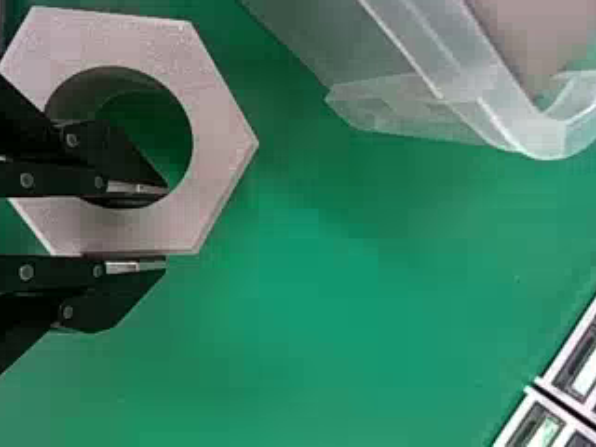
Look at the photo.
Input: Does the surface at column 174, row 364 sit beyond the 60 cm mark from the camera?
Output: no
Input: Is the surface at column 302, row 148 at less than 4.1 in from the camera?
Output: no
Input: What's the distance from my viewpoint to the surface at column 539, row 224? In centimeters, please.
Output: Close to 34.0 cm.
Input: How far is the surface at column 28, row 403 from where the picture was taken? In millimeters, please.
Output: Roughly 231 mm from the viewpoint.
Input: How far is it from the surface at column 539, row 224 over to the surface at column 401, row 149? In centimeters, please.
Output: Close to 16.5 cm.
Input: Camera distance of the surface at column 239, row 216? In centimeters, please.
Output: Roughly 24.7 cm from the viewpoint.
